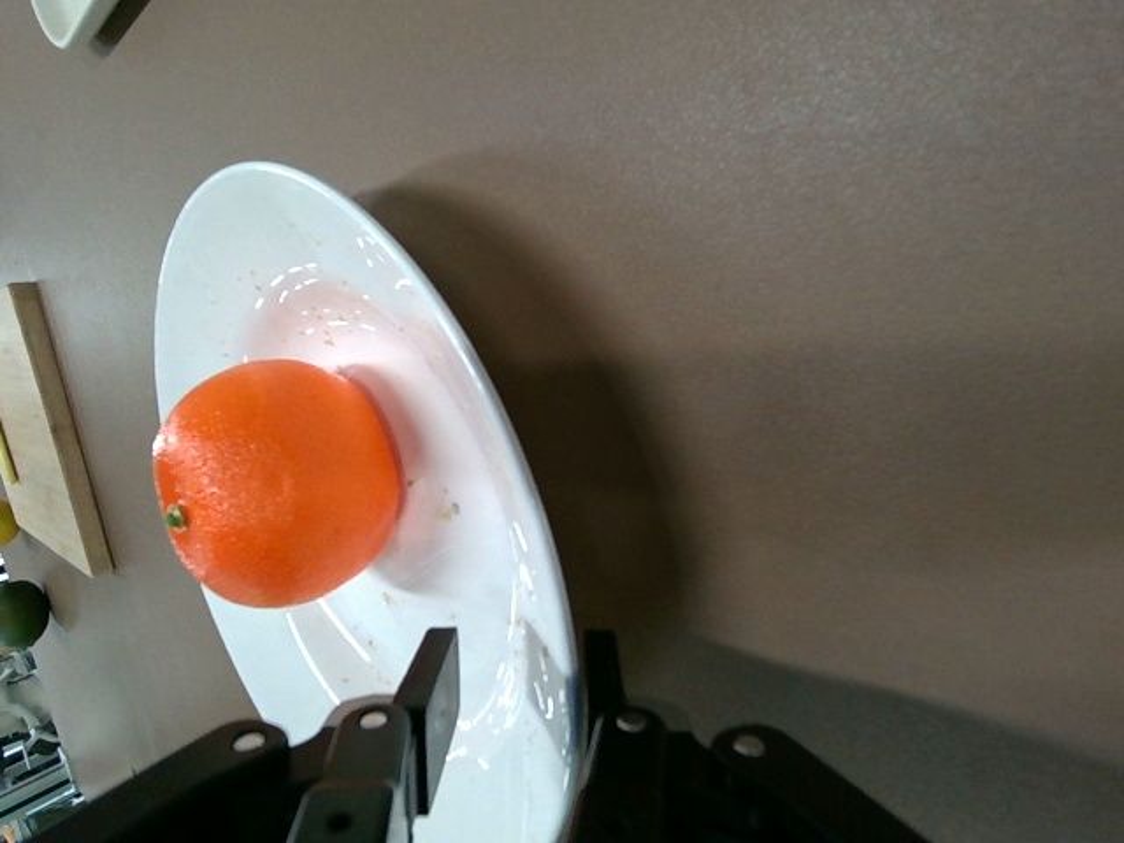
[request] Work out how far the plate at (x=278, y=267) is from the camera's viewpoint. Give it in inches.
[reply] I'd estimate 8.4 in.
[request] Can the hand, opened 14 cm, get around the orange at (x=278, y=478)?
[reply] Yes.
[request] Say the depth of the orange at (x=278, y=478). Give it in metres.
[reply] Looks like 0.181 m.
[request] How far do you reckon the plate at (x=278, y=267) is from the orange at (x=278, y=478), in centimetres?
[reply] About 7.2 cm, straight-line.
